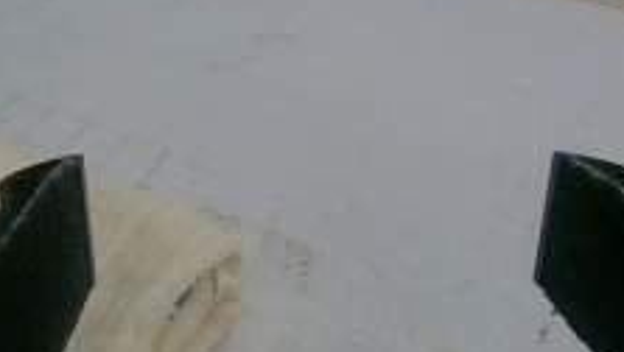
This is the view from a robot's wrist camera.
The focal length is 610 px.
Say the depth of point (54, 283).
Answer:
About 0.090 m
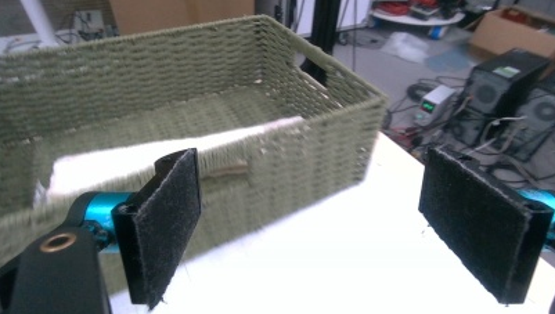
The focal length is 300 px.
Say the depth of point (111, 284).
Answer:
About 0.253 m
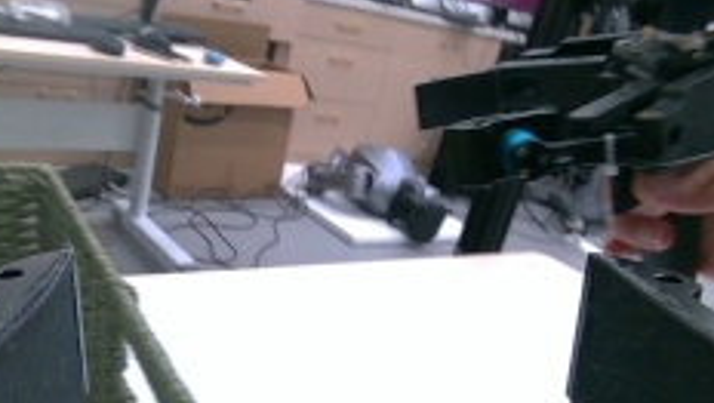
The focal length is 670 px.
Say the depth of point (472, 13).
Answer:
About 3.880 m
